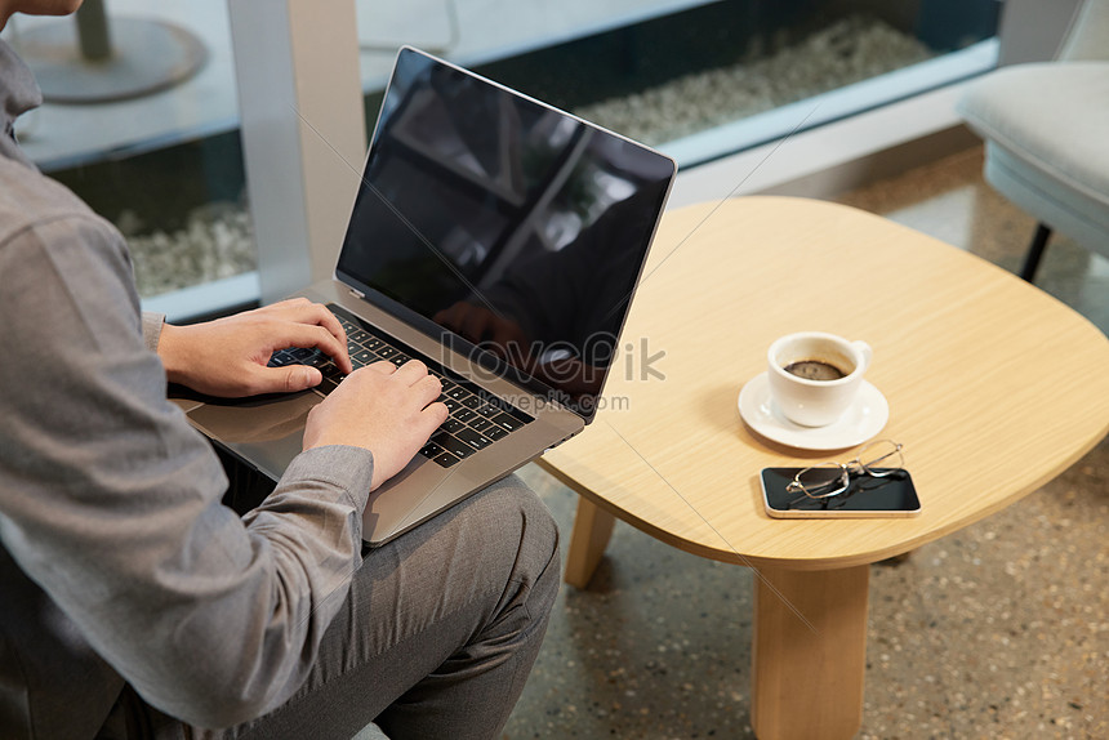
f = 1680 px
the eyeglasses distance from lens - 1.5 m
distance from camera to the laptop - 1.5 m
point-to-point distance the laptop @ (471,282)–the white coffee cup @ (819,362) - 0.3 m
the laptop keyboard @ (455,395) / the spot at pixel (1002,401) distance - 0.5 m
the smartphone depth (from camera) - 1.5 m
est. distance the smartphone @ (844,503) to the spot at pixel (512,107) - 0.5 m
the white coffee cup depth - 1.6 m
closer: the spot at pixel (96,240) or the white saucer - the spot at pixel (96,240)
